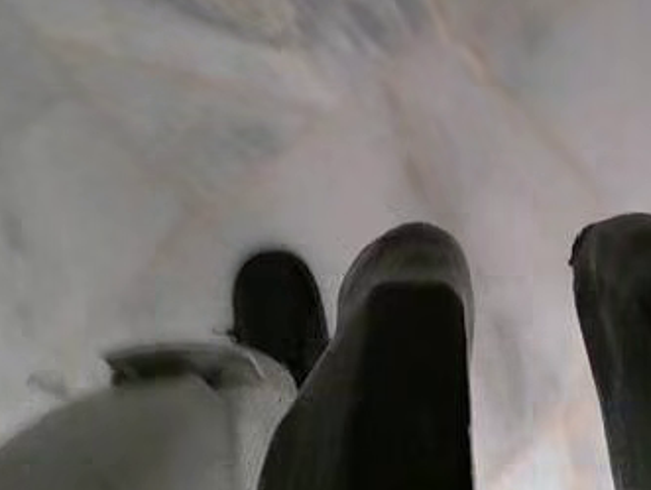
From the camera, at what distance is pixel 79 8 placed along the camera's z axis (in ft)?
2.22

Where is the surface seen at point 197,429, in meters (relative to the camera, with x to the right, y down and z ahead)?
(-0.043, 0.062, 0.280)

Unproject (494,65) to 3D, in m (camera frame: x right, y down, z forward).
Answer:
(0.144, -0.152, 0.647)

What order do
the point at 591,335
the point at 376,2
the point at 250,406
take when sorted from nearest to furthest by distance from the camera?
the point at 591,335 → the point at 250,406 → the point at 376,2

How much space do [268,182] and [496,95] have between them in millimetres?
206

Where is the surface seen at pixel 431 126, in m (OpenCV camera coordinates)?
(0.090, -0.100, 0.652)

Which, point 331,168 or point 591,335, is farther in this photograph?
point 331,168

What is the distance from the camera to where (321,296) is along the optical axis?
0.66 metres

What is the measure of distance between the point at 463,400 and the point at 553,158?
0.61 m

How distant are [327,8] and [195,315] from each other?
0.28m

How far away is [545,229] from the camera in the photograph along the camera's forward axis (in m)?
0.65

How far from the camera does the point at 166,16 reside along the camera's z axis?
671mm

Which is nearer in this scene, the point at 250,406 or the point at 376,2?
the point at 250,406

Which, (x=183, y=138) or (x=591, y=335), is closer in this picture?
(x=591, y=335)

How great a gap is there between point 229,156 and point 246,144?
1.8 centimetres

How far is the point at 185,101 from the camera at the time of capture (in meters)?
0.67

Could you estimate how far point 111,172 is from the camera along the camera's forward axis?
26.59 inches

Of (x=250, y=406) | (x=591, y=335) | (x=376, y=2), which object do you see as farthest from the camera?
(x=376, y=2)

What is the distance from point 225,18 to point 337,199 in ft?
0.60

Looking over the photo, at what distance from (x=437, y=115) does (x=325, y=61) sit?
105mm

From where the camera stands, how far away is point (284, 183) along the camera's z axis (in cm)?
66.3

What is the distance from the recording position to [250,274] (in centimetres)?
65.7

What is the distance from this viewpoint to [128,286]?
675 millimetres
